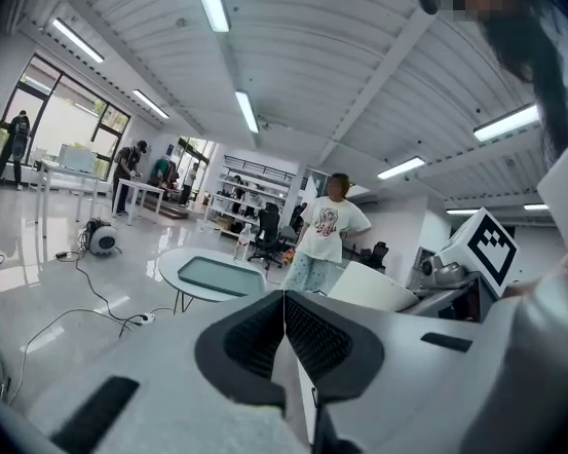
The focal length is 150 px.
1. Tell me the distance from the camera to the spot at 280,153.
Close to 4.30 metres.
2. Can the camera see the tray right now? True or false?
true
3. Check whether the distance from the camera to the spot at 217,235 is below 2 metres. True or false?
false
